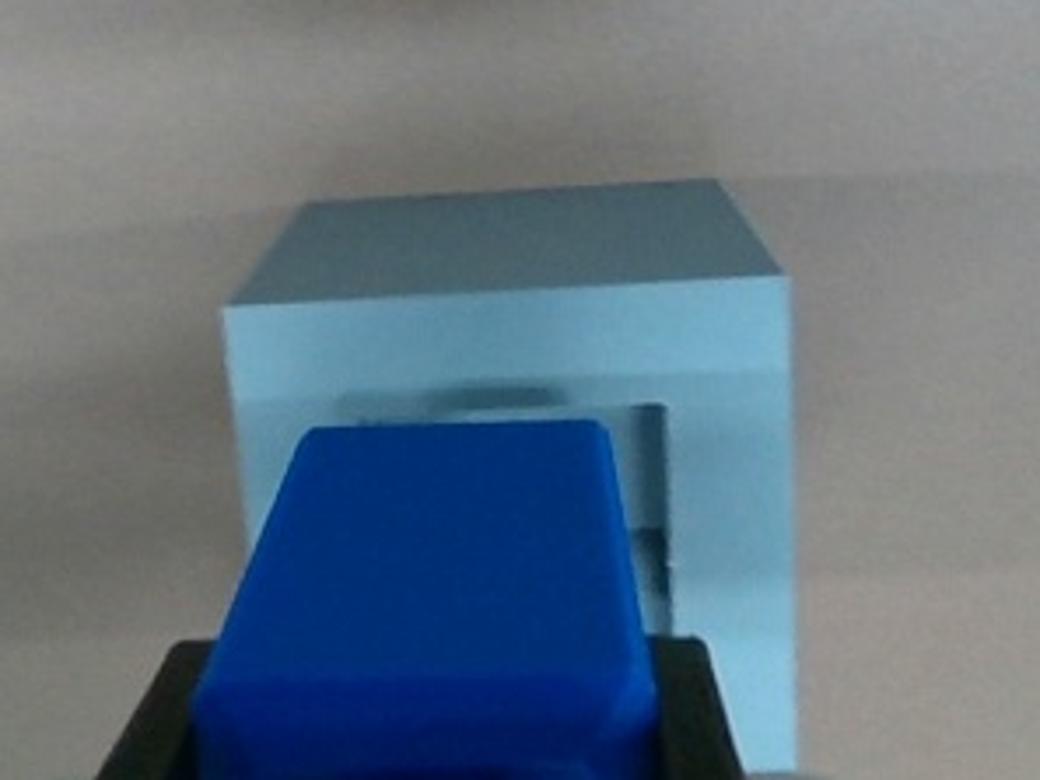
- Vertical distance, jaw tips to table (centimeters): 15
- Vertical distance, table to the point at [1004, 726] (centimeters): 0
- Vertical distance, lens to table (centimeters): 29
